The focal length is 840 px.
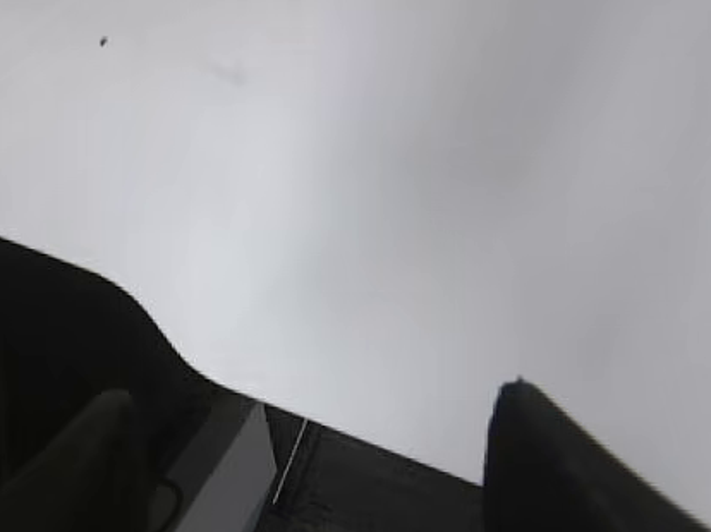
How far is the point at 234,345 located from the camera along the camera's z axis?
0.938ft

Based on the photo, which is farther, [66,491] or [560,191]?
[560,191]

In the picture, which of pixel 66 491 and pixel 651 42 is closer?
pixel 66 491

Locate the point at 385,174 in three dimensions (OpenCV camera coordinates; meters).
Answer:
(0.010, -0.030, 0.272)

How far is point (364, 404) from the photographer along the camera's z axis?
286mm

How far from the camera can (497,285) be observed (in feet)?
0.905

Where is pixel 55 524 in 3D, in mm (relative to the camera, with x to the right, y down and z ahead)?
(-30, 26, 84)

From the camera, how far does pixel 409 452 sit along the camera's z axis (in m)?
0.288

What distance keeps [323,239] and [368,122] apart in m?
0.040

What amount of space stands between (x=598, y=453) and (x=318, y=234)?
18.7 centimetres

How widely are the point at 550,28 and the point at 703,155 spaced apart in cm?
6.1

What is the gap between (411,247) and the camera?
0.905ft

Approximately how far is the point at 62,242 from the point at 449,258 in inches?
5.15

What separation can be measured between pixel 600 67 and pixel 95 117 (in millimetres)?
161

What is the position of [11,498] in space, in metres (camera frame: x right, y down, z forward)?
(-0.036, 0.024, 0.087)

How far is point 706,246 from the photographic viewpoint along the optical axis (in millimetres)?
269

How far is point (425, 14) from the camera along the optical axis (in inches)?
10.36

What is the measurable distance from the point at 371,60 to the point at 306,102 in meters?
0.024

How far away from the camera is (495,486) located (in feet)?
0.375

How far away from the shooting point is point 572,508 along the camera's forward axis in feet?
0.287
